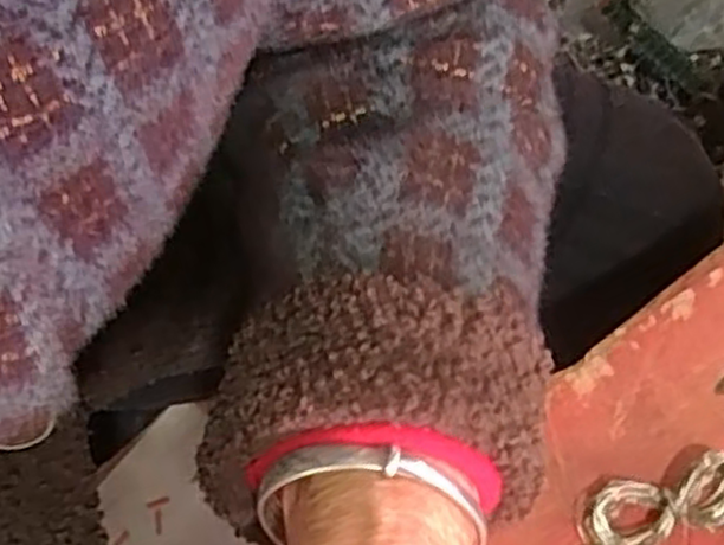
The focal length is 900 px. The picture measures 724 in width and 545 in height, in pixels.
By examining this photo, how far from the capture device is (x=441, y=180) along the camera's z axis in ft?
0.844

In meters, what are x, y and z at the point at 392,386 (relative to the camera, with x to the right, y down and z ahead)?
(0.007, 0.027, 0.212)

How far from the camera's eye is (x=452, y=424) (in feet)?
0.695

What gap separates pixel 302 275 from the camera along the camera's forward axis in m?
0.250

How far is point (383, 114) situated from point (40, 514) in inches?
7.97

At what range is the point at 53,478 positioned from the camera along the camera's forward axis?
1.104 feet

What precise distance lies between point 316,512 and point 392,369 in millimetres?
38

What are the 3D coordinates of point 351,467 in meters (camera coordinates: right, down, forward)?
(-0.002, 0.046, 0.211)

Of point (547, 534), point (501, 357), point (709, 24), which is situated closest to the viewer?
point (501, 357)

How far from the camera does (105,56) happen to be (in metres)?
0.208

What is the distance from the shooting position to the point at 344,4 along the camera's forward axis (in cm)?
28.7

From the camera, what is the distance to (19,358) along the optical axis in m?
0.217

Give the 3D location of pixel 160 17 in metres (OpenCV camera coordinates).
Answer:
(-0.047, -0.060, 0.210)

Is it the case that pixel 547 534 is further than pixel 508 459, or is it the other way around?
pixel 547 534

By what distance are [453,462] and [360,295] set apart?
4.7cm

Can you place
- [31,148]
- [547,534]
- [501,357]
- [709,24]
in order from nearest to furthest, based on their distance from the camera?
1. [31,148]
2. [501,357]
3. [547,534]
4. [709,24]

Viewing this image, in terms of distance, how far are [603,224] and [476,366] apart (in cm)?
15.9

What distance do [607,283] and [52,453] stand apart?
0.222 meters

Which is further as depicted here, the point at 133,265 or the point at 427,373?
the point at 133,265

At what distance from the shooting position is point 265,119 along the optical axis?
30.2cm

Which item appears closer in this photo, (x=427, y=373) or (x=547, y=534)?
(x=427, y=373)

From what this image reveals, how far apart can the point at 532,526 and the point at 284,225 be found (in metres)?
0.114

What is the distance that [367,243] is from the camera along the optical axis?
0.806 ft
